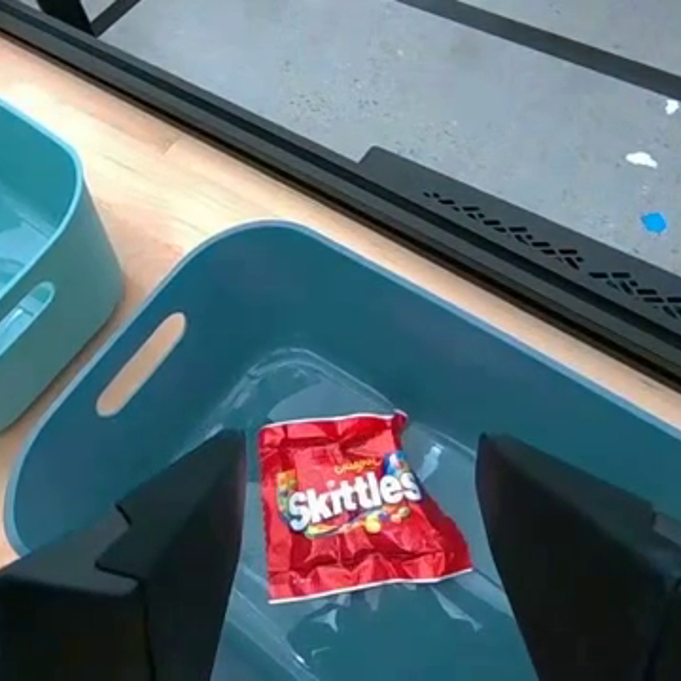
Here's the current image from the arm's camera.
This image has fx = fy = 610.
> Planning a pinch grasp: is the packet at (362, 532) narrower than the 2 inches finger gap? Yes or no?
no
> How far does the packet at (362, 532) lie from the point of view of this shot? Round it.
about 9 inches
